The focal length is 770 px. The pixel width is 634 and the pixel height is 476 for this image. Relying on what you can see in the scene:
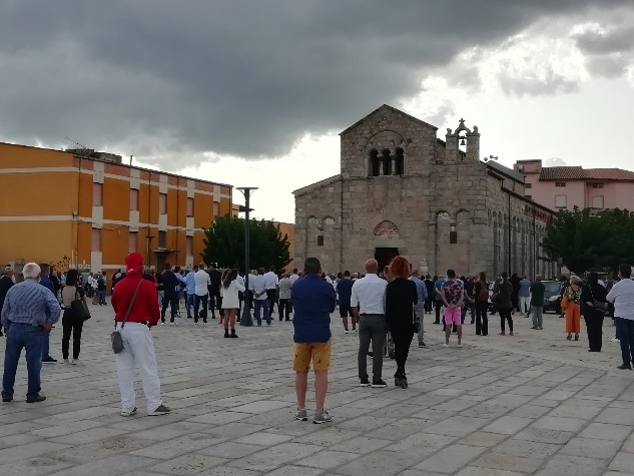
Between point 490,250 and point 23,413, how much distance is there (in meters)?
35.9

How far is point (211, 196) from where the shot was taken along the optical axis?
56897 mm

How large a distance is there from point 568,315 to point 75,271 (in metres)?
11.5

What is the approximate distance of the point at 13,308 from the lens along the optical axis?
27.9 ft

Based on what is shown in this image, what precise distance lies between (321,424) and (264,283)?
14536mm

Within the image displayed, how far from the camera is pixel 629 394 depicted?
9.45 m

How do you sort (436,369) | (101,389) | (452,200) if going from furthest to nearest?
(452,200) → (436,369) → (101,389)

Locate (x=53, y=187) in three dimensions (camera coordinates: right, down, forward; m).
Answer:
(-14.90, -2.83, 43.56)

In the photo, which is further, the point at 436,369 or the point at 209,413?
the point at 436,369

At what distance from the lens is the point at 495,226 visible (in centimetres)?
4315

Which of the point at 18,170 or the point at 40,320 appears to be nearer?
the point at 40,320

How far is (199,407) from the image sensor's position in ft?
27.0

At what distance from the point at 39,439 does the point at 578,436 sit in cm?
475

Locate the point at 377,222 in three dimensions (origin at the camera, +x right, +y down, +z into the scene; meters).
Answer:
(3.38, -0.84, 42.99)

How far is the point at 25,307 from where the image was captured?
851cm

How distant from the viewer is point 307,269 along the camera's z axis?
26.6 ft

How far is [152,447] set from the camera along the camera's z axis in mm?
6315

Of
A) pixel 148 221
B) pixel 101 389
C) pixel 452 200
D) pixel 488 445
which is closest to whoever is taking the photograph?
pixel 488 445

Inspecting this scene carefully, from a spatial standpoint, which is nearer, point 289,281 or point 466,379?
point 466,379

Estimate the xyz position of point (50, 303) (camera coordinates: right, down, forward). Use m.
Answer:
(-3.01, 0.74, 8.69)

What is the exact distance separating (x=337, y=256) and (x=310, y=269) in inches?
1401

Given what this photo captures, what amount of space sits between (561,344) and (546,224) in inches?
1640

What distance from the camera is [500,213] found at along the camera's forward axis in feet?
146
